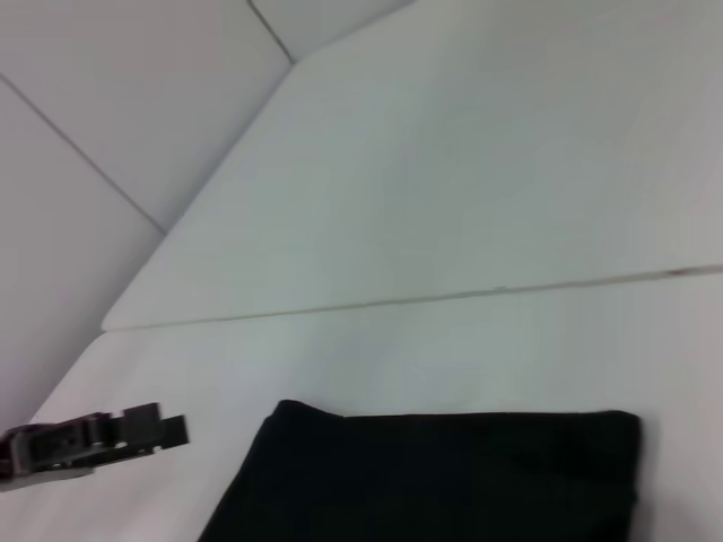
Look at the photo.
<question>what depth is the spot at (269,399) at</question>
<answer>52.4 centimetres.</answer>
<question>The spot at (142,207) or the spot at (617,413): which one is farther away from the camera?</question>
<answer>The spot at (142,207).</answer>
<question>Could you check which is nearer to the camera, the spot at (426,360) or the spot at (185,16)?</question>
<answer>The spot at (426,360).</answer>
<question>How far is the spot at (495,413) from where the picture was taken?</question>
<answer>38.2 centimetres.</answer>
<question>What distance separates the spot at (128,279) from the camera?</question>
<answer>94.3 centimetres.</answer>
